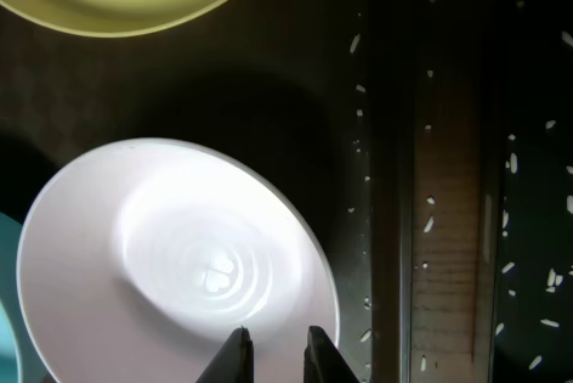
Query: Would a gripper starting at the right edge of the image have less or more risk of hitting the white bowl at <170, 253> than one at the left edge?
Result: Less
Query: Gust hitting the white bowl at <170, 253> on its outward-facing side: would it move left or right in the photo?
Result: Right
